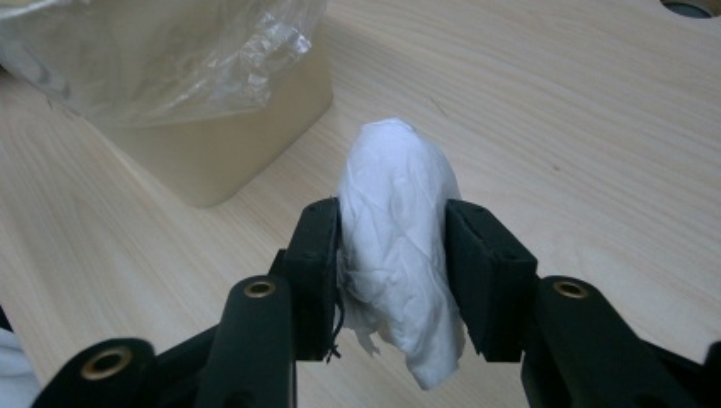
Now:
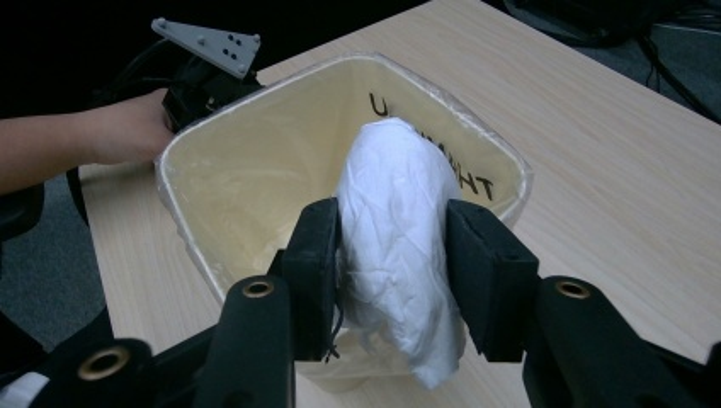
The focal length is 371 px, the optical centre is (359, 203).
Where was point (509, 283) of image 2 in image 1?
on the gripper
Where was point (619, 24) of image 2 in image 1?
out of view
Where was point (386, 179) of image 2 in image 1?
moved
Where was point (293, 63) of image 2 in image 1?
out of view
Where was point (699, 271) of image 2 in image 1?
[558, 29]
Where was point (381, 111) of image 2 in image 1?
out of view
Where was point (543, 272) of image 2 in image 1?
[413, 63]
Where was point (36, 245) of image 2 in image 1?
out of view
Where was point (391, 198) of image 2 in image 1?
moved
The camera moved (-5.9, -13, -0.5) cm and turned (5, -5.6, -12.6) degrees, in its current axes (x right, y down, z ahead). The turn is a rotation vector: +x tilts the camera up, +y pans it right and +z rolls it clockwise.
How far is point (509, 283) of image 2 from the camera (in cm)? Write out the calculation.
Match in image 1: it moves with the camera, so can't triangulate
Estimated depth ≈ 7.1 cm
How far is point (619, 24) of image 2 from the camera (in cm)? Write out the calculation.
Match in image 1: out of view, so can't triangulate
Estimated depth ≈ 145.8 cm
